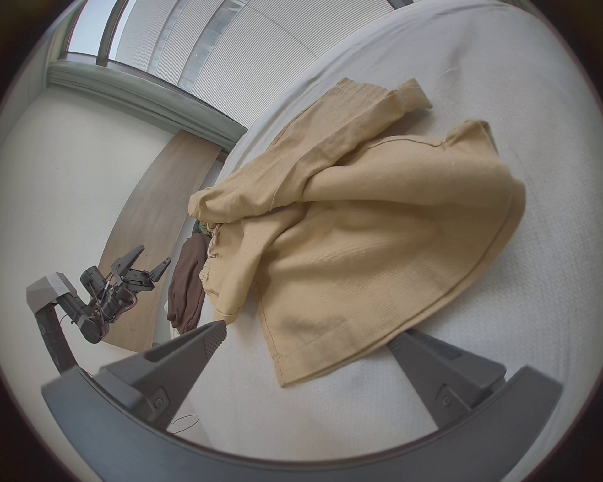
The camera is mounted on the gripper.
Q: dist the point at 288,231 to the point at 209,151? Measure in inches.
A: 54.2
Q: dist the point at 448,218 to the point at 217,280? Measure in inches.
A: 12.2
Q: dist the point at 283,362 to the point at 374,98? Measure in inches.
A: 10.2
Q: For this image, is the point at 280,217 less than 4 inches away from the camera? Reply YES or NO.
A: NO.
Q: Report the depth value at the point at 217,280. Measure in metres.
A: 0.266
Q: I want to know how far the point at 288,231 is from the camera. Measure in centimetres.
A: 13.9
